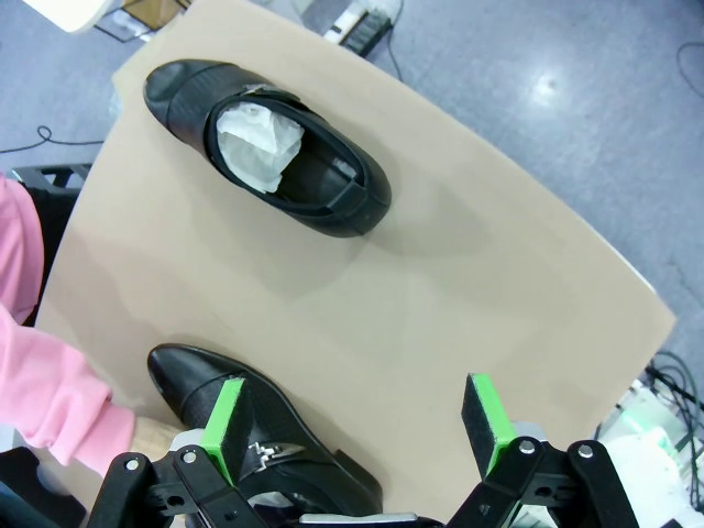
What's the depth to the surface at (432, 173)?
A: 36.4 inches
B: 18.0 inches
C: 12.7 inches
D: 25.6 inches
C
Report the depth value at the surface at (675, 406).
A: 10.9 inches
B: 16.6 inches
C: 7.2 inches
B
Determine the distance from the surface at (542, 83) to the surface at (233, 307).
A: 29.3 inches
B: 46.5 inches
B
